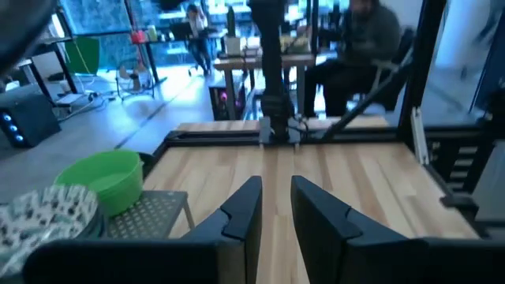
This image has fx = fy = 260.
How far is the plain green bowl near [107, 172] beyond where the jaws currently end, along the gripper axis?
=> 0.291 meters forward.
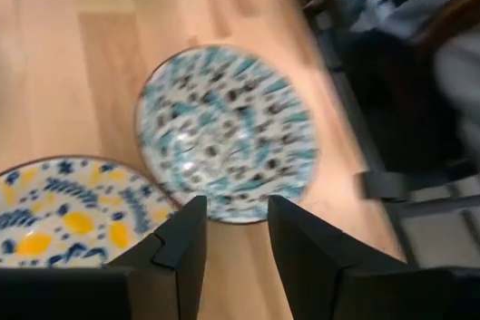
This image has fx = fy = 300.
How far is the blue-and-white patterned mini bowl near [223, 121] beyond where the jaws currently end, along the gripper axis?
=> 0.132 meters forward.
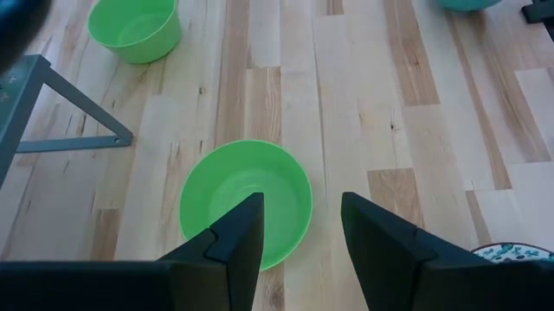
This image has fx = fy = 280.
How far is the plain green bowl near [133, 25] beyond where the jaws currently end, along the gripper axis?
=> 0.356 meters forward.
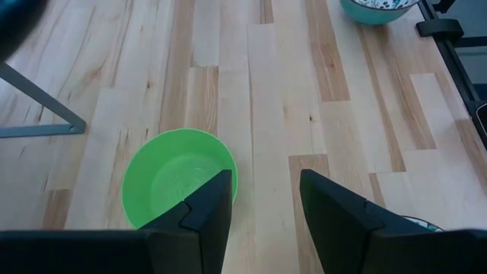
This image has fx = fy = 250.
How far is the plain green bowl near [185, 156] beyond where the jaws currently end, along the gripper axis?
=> 0.180 meters forward.
